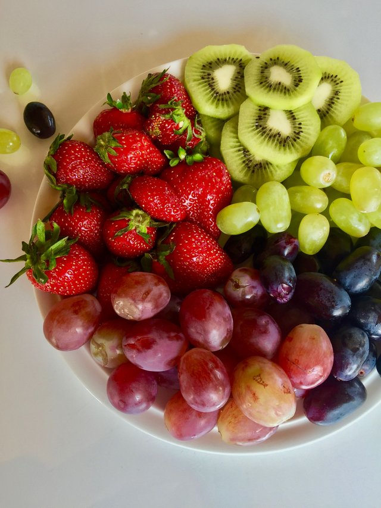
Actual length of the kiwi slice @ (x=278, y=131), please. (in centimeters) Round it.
around 4 centimetres
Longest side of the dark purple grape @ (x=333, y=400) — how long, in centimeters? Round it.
around 3 centimetres
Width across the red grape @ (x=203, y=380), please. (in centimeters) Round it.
around 2 centimetres
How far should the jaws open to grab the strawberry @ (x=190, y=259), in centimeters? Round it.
around 4 centimetres
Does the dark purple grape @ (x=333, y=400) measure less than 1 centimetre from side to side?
no
